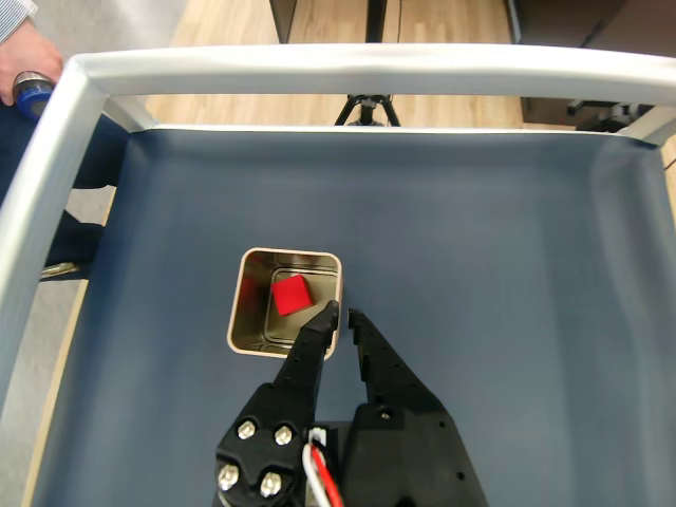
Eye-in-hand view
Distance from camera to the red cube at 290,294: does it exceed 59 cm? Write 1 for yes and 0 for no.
0

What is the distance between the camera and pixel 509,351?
25.1 cm

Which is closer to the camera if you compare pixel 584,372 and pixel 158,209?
pixel 584,372

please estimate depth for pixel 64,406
25.0 cm

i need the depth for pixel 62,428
24.5 cm

